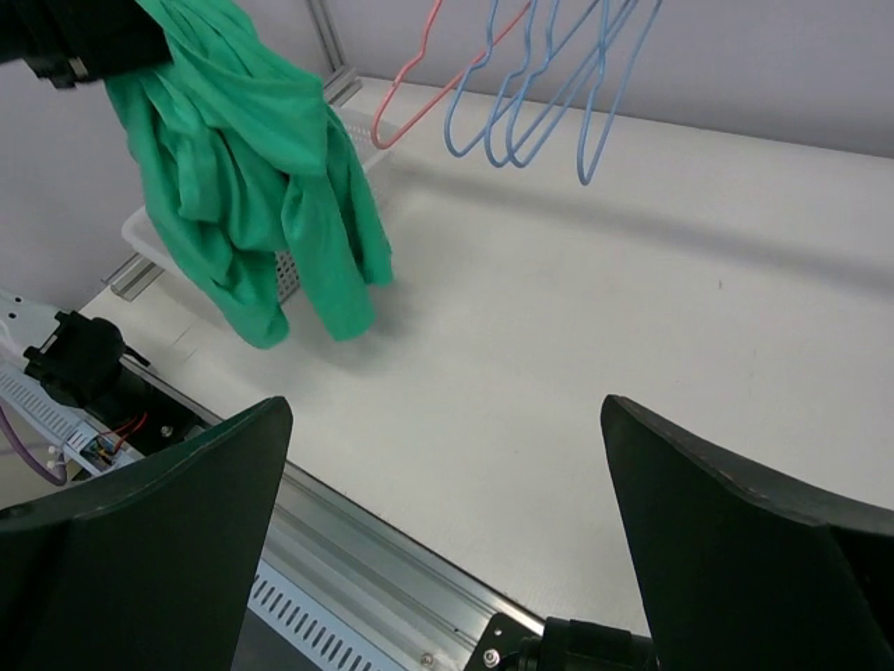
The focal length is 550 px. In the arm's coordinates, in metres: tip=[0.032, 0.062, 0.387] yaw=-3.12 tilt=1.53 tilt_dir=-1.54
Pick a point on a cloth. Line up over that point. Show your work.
Cloth: pixel (240, 147)
Where the gripper would land: (533, 638)
Offset right in the image ≈ -0.179 m
Offset up in the image ≈ 0.299 m
Image right, in the arm's axes = (cos(yaw), sin(yaw)) = (cos(-3.12), sin(-3.12)) = (-1.000, -0.022)
Image up, in the arm's axes = (-sin(yaw), cos(yaw)) = (0.022, -1.000)
Move = offset right × image right + offset up × image up = -0.179 × (-1.000, -0.022) + 0.299 × (0.022, -1.000) = (0.186, -0.295) m
Target = tip + move = (0.032, 0.062) + (0.186, -0.295) = (0.218, -0.233) m
Distance to move = √(0.186² + (-0.295)²) = 0.349 m
Already lined up (within 0.02 m)? 0.349 ≥ 0.02, so no
